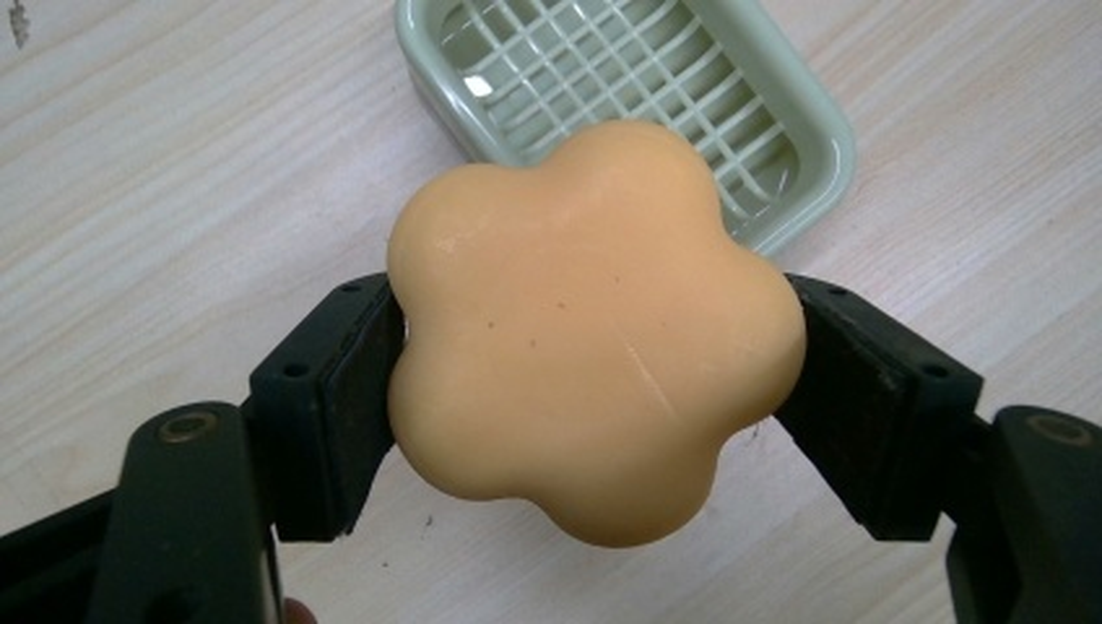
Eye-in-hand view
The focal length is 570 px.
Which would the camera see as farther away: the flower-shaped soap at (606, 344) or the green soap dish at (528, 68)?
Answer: green soap dish
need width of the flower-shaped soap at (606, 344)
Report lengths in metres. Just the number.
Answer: 0.057
